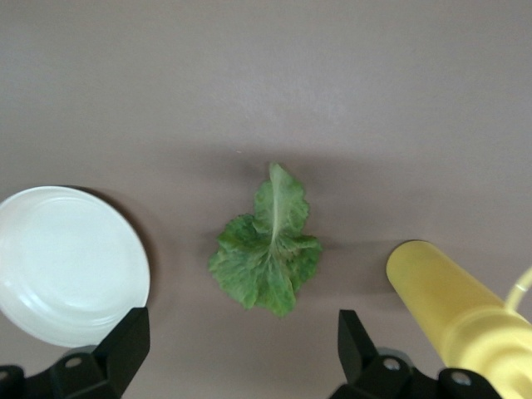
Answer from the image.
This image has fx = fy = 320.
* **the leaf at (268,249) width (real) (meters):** 0.111
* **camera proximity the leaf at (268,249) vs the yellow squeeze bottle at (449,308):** yellow squeeze bottle
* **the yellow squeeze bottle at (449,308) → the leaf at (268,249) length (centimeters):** 18.1
